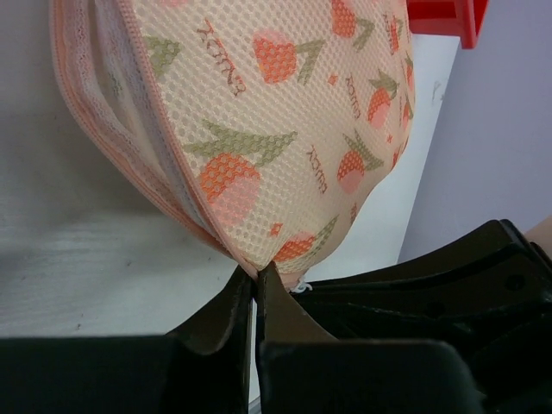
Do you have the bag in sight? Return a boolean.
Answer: True
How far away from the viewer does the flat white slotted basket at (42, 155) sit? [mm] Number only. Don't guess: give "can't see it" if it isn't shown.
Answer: can't see it
